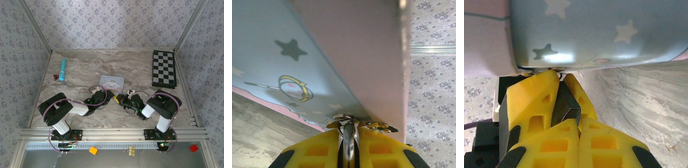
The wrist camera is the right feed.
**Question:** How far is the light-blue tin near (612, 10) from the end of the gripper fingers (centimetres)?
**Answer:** 6.5 centimetres.

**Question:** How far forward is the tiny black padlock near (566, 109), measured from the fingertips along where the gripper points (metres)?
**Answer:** 0.006 metres.

